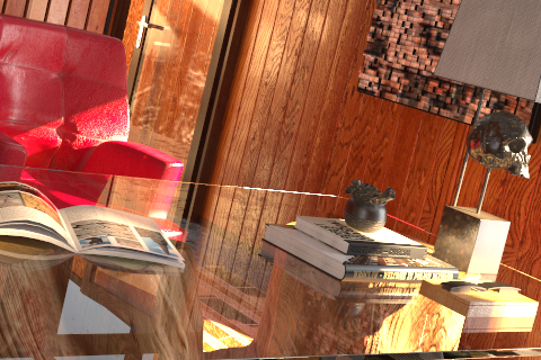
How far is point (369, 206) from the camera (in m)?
2.293
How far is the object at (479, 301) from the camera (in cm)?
217.7
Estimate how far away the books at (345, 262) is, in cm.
232.6
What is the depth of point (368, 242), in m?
2.325
